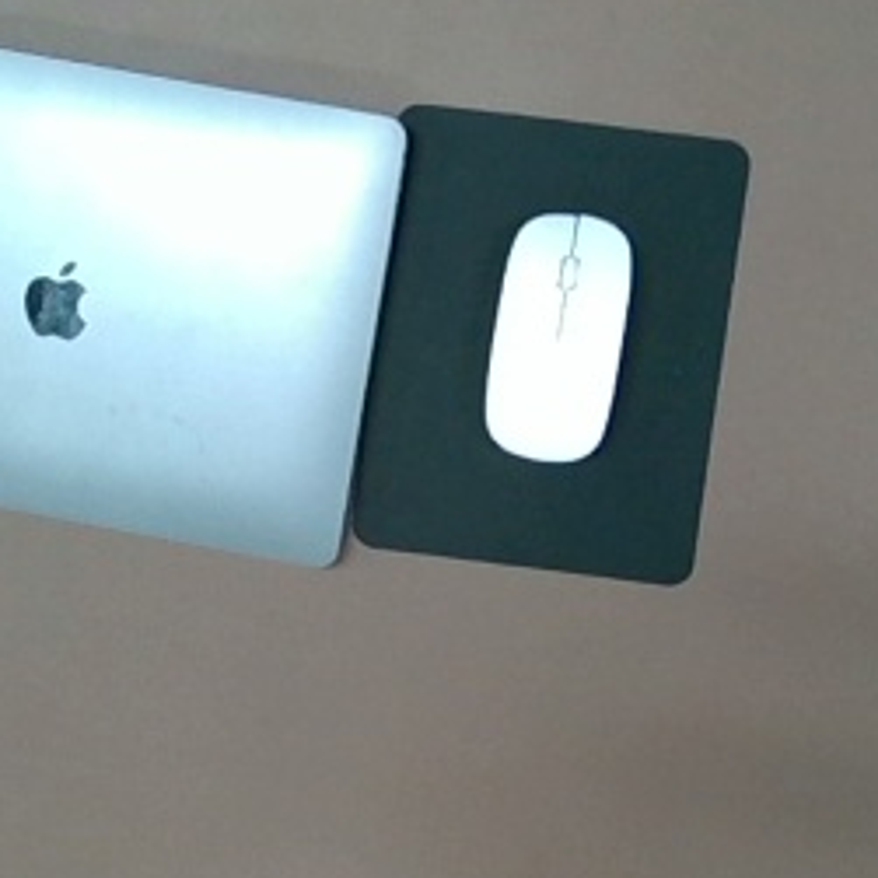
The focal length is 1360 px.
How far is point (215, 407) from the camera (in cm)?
63.9
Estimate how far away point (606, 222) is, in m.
0.625
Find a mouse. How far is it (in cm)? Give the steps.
Location: (568, 274)
Endpoints: (541, 459), (576, 213)
Size in the image = √((576 − 541)² + (459 − 213)²) = 248 px
Physical size ≈ 11.4 cm
Depth = focal length × physical size / size in the image = 1360 × 11.4 / 248 = 62.5 cm
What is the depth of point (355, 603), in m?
0.658
